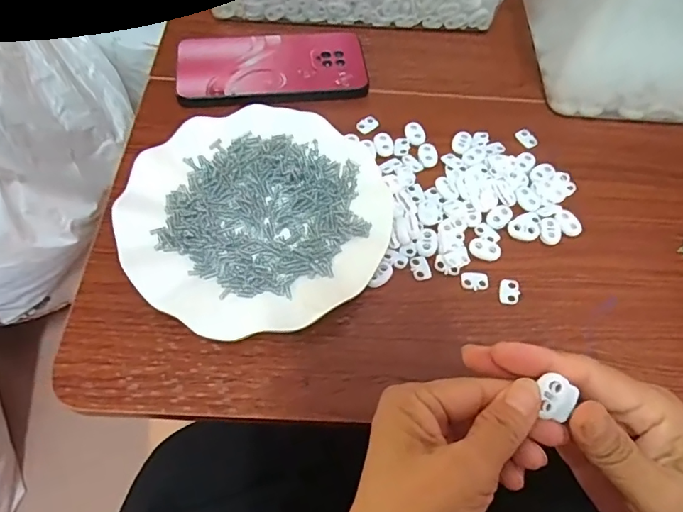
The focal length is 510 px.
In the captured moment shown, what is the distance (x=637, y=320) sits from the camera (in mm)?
349

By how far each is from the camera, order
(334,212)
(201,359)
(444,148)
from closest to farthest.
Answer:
(201,359), (334,212), (444,148)

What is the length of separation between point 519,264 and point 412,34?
0.265 metres

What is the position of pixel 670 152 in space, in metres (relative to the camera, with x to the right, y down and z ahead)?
(0.277, -0.088, 0.426)

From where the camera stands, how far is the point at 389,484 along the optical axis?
0.212 metres

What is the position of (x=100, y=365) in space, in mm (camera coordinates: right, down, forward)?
(-152, 69, 320)

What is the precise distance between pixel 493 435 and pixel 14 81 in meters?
0.632

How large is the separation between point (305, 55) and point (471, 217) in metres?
0.212

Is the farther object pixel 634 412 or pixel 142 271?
pixel 142 271

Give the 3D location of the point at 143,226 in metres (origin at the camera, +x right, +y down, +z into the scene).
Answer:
(-0.137, -0.020, 0.348)

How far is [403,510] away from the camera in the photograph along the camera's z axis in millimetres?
202

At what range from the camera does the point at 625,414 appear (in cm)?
24.6

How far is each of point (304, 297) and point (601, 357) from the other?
0.662 feet

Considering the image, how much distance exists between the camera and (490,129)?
43.4 centimetres

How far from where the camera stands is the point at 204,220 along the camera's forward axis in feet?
1.189

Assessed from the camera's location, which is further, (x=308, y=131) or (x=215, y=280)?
(x=308, y=131)

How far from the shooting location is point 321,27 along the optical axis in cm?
48.3

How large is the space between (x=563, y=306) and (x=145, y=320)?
0.282 m

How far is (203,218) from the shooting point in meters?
0.363

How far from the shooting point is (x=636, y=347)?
34.1 centimetres

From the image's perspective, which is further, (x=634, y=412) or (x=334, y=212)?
(x=334, y=212)

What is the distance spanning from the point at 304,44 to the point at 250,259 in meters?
0.225

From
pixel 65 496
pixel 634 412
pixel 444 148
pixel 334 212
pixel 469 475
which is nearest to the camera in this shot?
pixel 469 475
